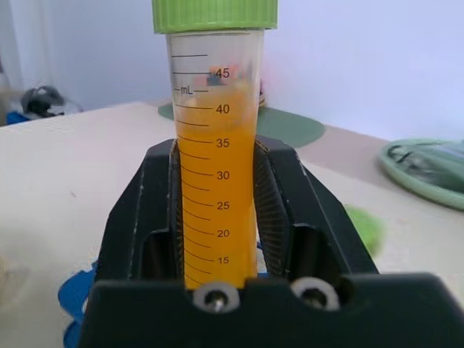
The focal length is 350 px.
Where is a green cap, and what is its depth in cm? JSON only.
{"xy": [215, 2], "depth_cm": 7.7}
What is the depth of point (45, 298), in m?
0.254
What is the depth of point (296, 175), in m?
0.079
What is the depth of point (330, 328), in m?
0.050
